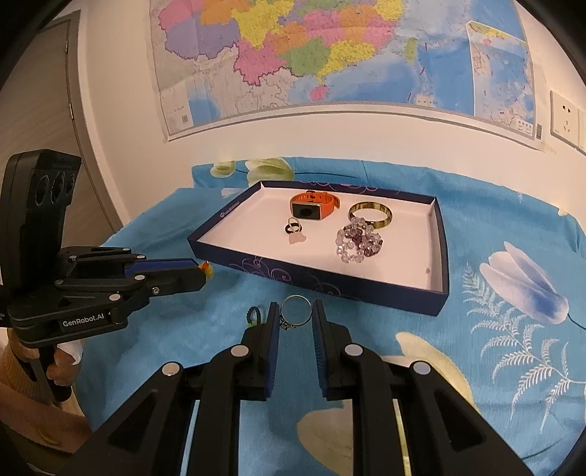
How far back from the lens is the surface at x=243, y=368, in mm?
The depth is 73 mm.
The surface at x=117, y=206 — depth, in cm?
I'd estimate 100 cm.
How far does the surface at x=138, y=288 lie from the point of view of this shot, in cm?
It's roughly 11 cm from the lens.
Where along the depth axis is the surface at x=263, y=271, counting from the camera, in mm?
231 mm from the camera.
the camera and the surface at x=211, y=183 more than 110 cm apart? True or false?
false
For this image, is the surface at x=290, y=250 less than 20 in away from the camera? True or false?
true
